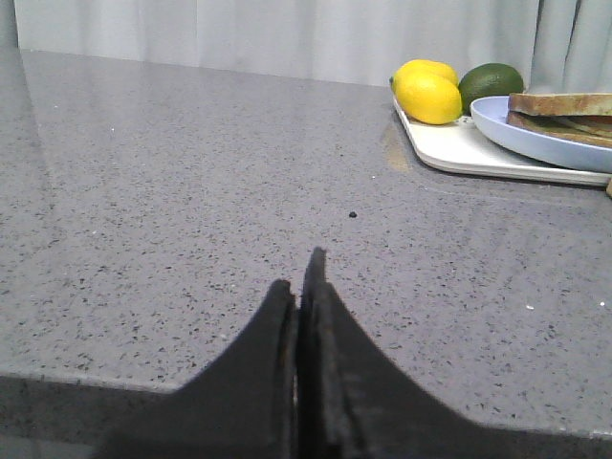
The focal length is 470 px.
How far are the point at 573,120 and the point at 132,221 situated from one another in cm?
43.7

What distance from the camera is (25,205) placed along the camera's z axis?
1.019ft

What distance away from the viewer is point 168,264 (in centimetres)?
26.4

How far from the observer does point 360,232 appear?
12.38 inches

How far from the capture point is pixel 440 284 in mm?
267

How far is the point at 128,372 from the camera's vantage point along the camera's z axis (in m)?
0.19

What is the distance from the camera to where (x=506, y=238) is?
32.5cm

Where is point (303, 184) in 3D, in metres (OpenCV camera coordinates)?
(-0.003, -0.020, 0.380)

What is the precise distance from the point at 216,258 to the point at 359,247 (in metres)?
0.09

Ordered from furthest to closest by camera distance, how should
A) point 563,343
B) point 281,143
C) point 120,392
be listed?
1. point 281,143
2. point 563,343
3. point 120,392

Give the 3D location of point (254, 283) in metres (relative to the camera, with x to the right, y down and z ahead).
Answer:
(-0.028, 0.041, 0.254)

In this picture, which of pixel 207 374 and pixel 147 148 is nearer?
pixel 207 374

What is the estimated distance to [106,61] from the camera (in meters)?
0.74

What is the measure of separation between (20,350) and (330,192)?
0.758 ft

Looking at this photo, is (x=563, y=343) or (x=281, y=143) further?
(x=281, y=143)

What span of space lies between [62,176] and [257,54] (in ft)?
1.52

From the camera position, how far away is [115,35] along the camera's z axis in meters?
0.75

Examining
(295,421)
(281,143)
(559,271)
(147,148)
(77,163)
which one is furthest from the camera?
(281,143)

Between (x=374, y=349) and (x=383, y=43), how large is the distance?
714 mm

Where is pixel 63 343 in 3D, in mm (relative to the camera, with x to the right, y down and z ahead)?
(-105, 59, 204)

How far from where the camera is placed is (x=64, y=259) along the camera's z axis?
0.26m

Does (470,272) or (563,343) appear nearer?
(563,343)

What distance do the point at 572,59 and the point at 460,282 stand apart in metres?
0.61
